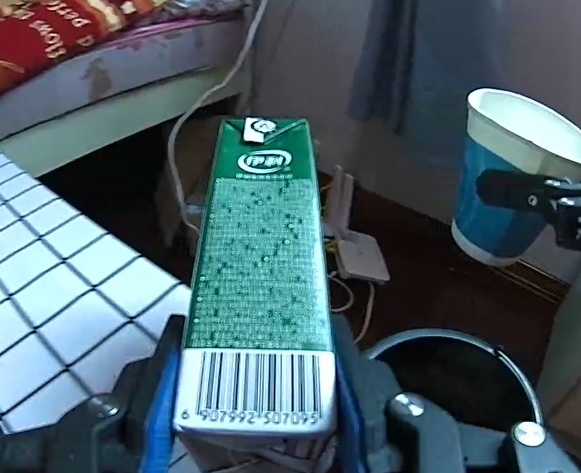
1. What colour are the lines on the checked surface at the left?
The lines are black.
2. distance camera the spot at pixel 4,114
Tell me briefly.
54.1 cm or so.
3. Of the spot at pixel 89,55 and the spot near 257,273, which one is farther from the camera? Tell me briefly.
I think the spot at pixel 89,55.
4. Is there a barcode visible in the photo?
Yes, there is.
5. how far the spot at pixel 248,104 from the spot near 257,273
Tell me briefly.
approx 105.4 cm
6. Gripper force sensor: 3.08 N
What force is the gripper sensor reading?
The gripper force sensor reads 3.08 N.
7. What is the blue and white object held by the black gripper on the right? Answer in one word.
Cup
